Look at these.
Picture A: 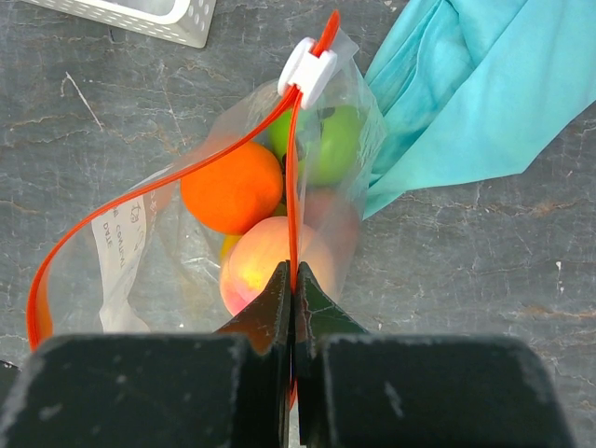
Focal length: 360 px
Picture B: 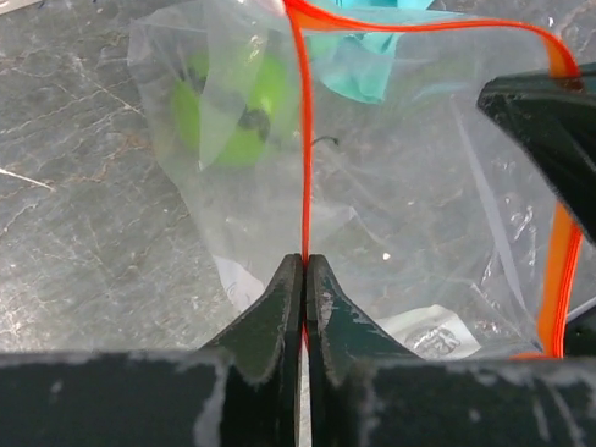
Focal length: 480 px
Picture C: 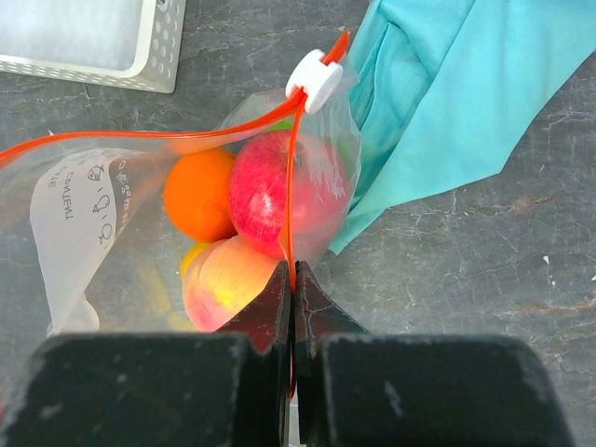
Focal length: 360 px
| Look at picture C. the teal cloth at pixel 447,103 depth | 307 mm |
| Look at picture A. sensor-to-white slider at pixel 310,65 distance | 124 mm |
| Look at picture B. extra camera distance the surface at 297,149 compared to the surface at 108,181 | 54 mm |
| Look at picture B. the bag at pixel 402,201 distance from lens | 438 mm |
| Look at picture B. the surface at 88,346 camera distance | 342 mm |
